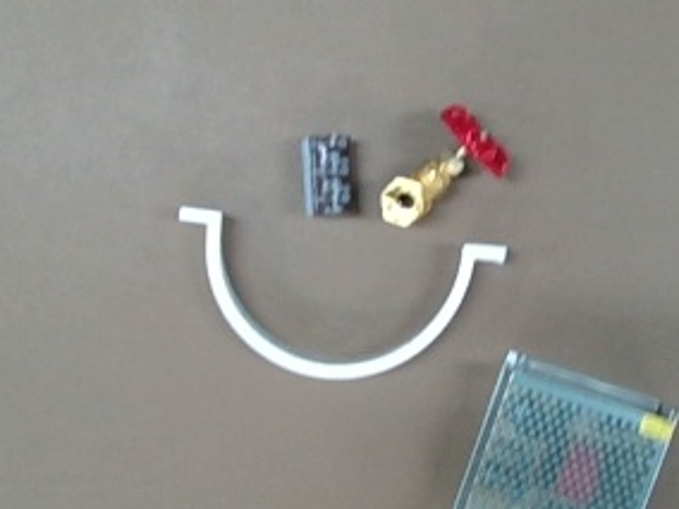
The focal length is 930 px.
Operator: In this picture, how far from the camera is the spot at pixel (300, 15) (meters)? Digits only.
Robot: 0.574
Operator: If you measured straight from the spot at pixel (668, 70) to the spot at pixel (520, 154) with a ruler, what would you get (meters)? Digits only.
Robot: 0.101
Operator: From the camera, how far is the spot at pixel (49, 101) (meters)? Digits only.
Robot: 0.589
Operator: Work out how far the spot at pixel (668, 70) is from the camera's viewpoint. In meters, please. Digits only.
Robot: 0.559
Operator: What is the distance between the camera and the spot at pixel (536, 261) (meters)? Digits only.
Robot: 0.571
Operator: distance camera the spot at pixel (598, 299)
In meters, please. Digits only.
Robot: 0.569
